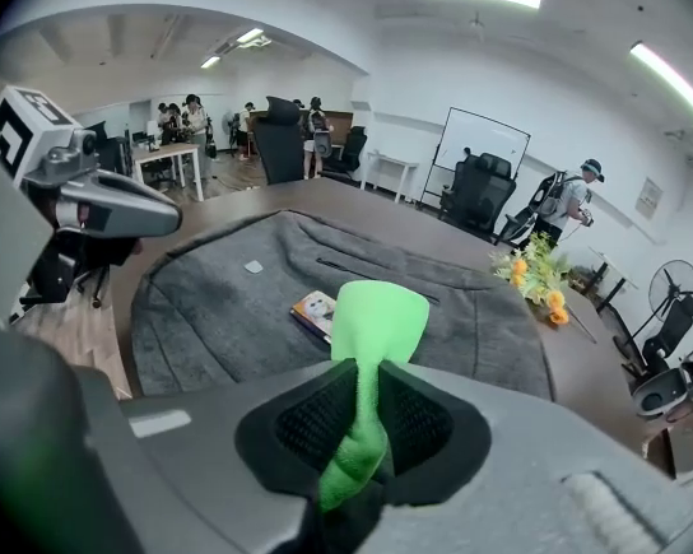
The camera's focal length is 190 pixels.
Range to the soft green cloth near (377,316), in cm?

Its depth is about 11.4 centimetres.

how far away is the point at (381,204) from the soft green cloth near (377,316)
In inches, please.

About 23.4 inches apart.

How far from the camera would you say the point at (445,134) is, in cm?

209.1 centimetres or so.

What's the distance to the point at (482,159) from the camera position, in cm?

Roughly 130.5 centimetres.

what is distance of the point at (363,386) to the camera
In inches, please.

About 3.9 inches.

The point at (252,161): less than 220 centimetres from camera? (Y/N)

N

